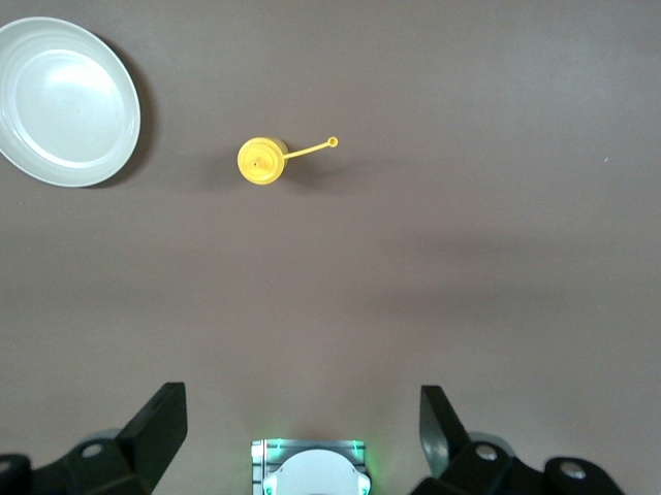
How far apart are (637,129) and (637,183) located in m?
0.077

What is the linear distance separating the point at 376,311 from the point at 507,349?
0.751 feet

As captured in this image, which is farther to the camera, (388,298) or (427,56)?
(388,298)

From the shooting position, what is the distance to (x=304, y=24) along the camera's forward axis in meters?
0.502

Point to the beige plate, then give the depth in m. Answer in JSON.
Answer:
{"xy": [65, 100], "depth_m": 0.510}

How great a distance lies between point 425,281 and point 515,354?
208mm

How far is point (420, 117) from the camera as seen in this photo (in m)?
0.539

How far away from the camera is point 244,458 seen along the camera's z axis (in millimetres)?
691

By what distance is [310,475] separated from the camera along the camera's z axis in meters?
0.639

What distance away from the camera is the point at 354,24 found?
1.653ft

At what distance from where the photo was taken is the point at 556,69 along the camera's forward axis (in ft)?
1.734

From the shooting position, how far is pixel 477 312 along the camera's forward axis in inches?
24.70

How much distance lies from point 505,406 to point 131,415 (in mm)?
630

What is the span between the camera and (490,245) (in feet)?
1.955

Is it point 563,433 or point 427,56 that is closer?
point 427,56

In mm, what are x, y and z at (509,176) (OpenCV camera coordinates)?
(251, -103, 567)

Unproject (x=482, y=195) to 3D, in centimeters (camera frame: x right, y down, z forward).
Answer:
(21.5, -7.8, 57.2)

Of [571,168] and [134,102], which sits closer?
[134,102]
